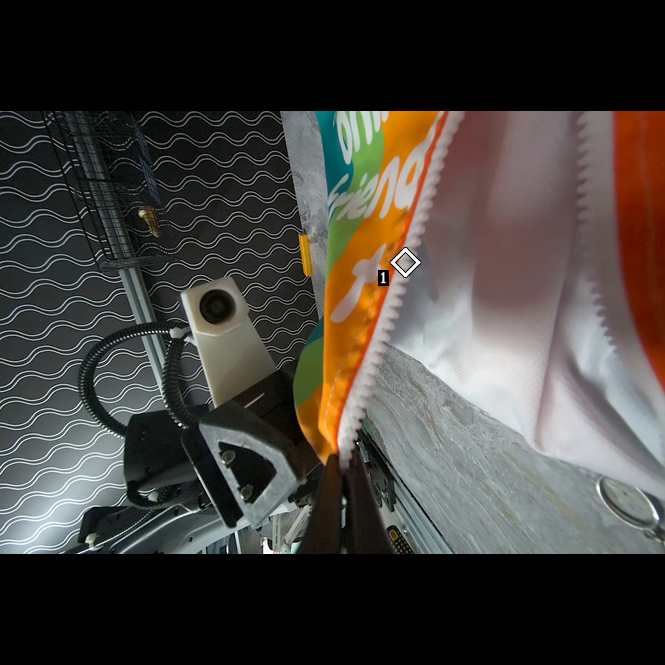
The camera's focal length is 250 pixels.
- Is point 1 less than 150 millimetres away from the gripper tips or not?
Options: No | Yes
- Yes
